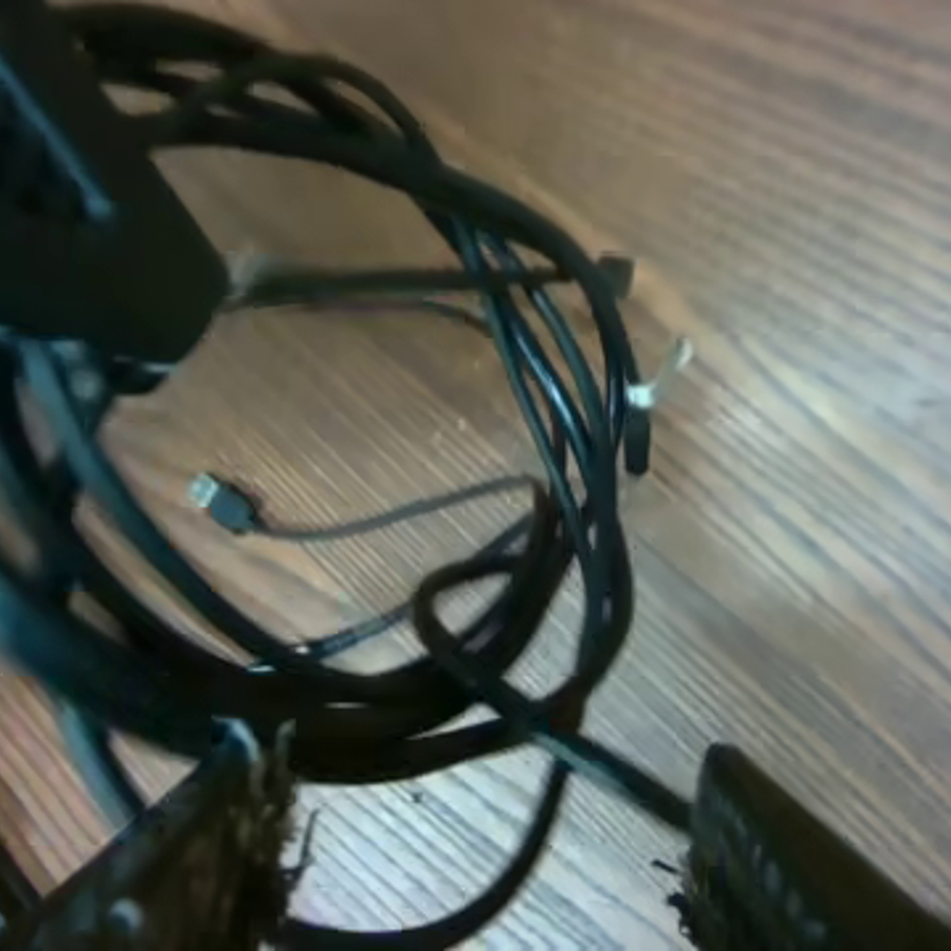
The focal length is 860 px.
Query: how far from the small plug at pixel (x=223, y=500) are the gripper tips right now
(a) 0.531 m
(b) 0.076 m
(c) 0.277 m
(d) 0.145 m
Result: (c) 0.277 m
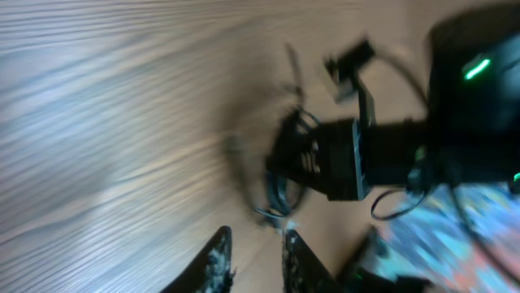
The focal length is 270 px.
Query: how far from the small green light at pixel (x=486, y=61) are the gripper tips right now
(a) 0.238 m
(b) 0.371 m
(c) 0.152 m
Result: (c) 0.152 m
